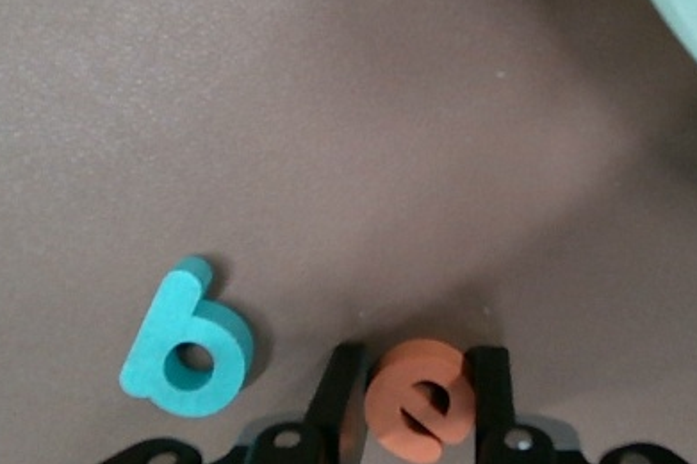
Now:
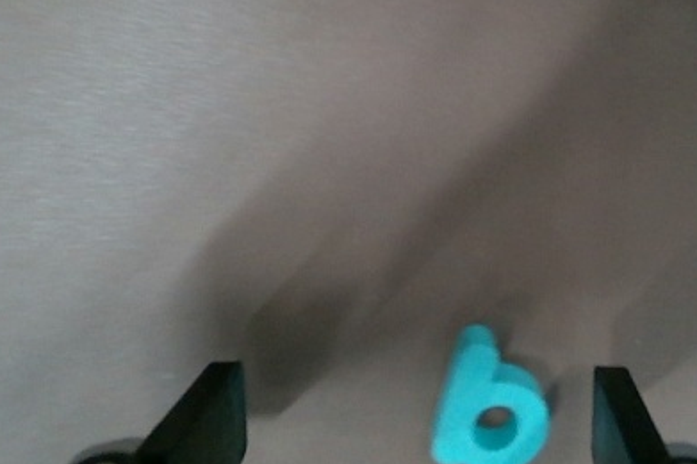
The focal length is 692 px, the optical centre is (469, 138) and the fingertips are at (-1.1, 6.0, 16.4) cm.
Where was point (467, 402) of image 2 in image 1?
[163, 332]
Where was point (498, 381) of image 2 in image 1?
[197, 315]
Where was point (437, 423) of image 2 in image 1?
[130, 348]
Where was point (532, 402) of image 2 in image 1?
[230, 346]
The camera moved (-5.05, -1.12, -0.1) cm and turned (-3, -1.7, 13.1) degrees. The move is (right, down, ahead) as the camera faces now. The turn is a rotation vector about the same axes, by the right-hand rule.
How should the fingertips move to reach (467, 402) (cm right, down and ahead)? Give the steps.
In image 1: (163, 332)
Lens distortion: small
Without the rotation = (163, 332) rotated by (3, 1.7, -13.1) degrees = (238, 352)
Shift in x = 238 - 467 = -229 px
Pixels from centre = 238 - 469 = -231 px
Depth = (focal length * move right - pixels from centre * move ahead) / shift = (692 * (-5.05) - (-231) * (-0.1)) / (-229) = (-3494.6 - 23.1) / (-229) = -3517.7 / (-229) = 15.4 cm
Right of the camera = (x - centre x) * depth / focal length = (467 - 469) * 15.4 / 692 = 0.0 cm
Down from the camera = (y - centre y) * depth / focal length = (402 - 138) * 15.4 / 692 = 5.9 cm
From the fingertips = (right, down, depth) - fingertips = (0.0, 5.9, 15.4) - (-1.1, 6.0, 16.4) = (1.1, -0.1, -1.0) cm
Is that point where the fingertips would close? yes
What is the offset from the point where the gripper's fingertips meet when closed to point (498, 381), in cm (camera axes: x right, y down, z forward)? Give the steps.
In image 1: (197, 315)
Lens distortion: small
Without the rotation = (197, 315) rotated by (3, 1.7, -13.1) degrees = (266, 329)
Shift in x = 266 - 498 = -232 px
Pixels from centre = 266 - 469 = -203 px
Depth = (focal length * move right - pixels from centre * move ahead) / shift = (692 * (-5.05) - (-203) * (-0.1)) / (-232) = (-3494.6 - 20.3) / (-232) = -3514.9 / (-232) = 15.2 cm
Right of the camera = (x - centre x) * depth / focal length = (498 - 469) * 15.2 / 692 = 0.6 cm
Down from the camera = (y - centre y) * depth / focal length = (381 - 138) * 15.2 / 692 = 5.3 cm
From the fingertips = (right, down, depth) - fingertips = (0.6, 5.3, 15.2) - (-1.1, 6.0, 16.4) = (1.7, -0.7, -1.2) cm
Is that point where the fingertips would close? yes
